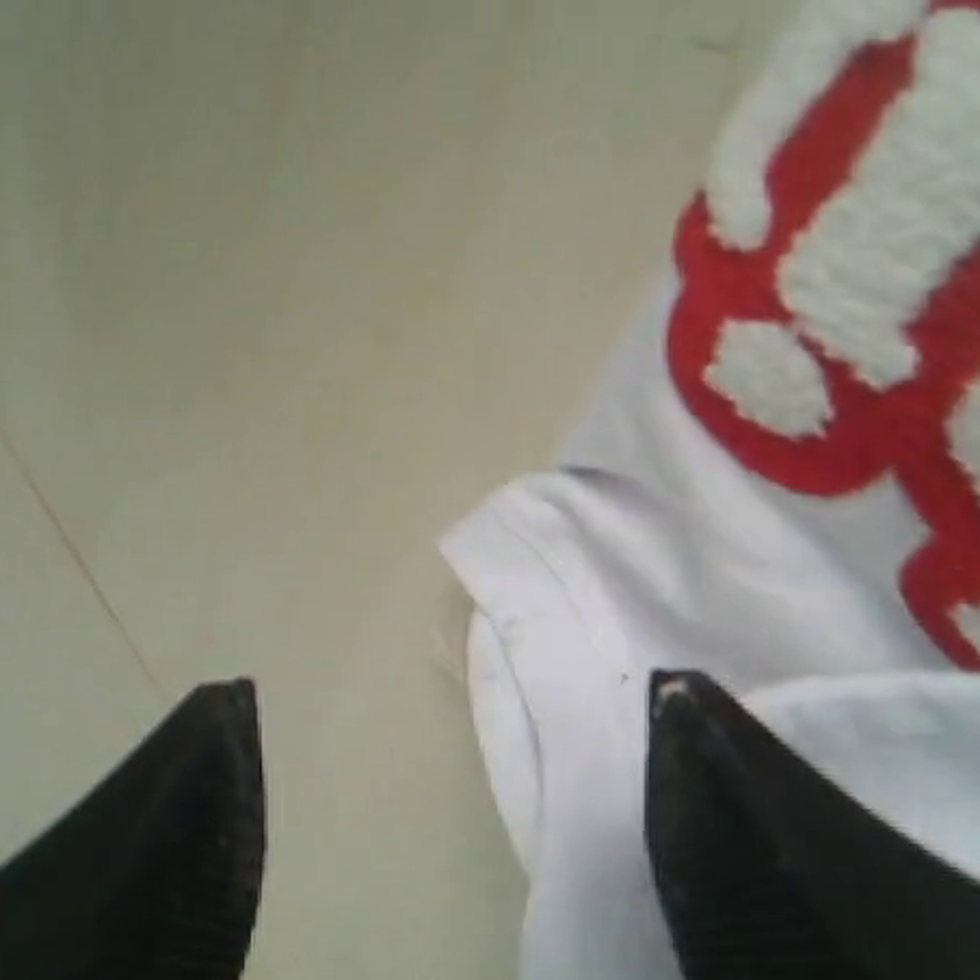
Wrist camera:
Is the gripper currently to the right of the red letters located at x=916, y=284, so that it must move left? No.
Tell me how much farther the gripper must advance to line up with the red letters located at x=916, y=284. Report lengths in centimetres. 3.1
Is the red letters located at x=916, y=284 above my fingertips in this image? Yes.
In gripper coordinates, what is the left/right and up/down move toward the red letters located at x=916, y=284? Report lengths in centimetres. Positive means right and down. [5.7, -4.7]
